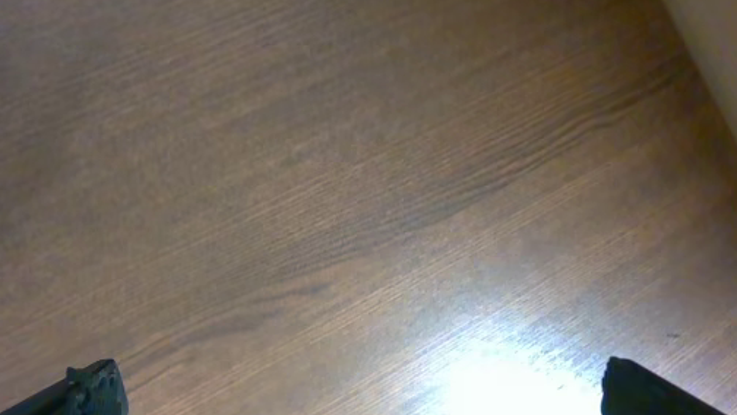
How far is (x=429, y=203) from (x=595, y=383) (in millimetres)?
188

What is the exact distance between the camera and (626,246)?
0.39 metres

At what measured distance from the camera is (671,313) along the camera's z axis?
1.266ft

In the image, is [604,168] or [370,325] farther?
[604,168]

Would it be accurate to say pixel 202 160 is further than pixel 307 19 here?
No

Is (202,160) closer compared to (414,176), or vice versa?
(202,160)

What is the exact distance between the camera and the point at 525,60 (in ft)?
1.27

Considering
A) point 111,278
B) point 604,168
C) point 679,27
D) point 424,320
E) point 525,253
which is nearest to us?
point 111,278

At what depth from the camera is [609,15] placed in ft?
1.35

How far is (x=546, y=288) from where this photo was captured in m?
0.36

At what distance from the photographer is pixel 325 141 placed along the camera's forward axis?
1.121 ft

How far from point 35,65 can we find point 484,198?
32.6cm

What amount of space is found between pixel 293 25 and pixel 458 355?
0.27m

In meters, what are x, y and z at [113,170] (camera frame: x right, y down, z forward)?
(-0.169, -0.025, 0.308)

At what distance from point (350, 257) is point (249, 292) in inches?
2.88

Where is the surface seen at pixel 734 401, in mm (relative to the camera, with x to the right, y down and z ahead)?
(295, 157, 388)

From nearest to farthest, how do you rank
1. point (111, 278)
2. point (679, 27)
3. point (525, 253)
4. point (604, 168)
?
point (111, 278)
point (525, 253)
point (604, 168)
point (679, 27)

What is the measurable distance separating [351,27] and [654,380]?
32.9cm

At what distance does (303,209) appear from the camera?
1.089ft

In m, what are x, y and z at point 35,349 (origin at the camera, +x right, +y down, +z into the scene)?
(-0.207, 0.089, 0.285)

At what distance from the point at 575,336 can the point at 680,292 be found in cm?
10.3

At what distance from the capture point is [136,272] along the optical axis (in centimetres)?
30.3

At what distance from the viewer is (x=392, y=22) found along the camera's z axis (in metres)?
0.36
